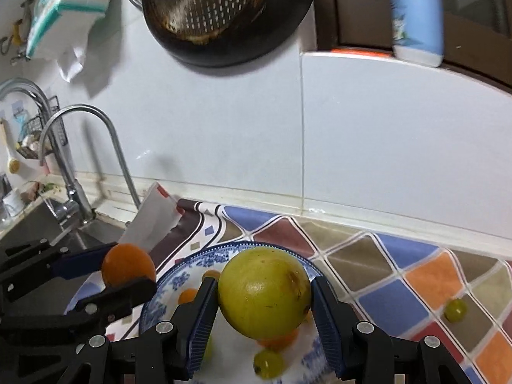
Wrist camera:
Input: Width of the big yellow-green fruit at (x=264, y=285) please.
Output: Approx. 0.043 meters
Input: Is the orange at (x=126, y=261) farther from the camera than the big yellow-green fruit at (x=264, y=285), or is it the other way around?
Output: The orange
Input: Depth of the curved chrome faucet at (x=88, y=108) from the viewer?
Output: Approx. 0.213 meters
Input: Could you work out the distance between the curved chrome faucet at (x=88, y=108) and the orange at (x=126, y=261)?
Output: Approx. 0.225 meters
